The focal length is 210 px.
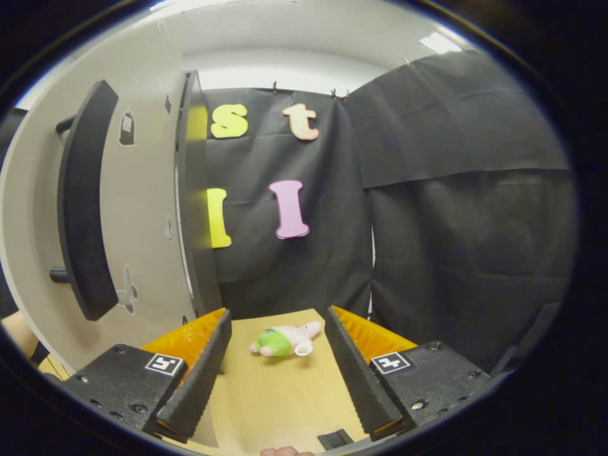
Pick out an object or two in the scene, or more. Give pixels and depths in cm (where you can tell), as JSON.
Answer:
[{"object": "wooden table", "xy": [274, 405]}, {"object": "small plush toy", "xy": [284, 340], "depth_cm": 50.4}, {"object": "opened cabinet door", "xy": [147, 209], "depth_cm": 20.6}]

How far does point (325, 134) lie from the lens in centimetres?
102.6

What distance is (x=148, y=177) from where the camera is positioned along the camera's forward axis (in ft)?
0.68

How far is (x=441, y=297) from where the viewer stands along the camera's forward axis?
0.69 metres

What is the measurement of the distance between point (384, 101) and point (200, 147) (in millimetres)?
928

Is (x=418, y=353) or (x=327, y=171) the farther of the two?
(x=327, y=171)

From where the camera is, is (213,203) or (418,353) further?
(213,203)

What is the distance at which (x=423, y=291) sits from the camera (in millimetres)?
781

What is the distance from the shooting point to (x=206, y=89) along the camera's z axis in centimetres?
84.0

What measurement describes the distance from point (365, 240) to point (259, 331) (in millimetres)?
727

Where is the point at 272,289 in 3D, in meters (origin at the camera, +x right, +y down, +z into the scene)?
(-0.151, 0.347, 0.968)

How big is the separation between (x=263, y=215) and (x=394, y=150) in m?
0.73

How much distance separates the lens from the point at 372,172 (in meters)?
0.99

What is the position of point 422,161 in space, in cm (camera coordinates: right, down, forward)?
(51.9, -31.8, 72.6)

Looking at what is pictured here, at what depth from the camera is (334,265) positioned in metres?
1.05

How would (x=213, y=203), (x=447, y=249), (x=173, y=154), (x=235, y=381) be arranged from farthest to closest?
(x=213, y=203)
(x=447, y=249)
(x=235, y=381)
(x=173, y=154)

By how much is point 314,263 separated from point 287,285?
0.620 ft

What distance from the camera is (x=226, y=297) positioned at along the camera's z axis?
878 mm
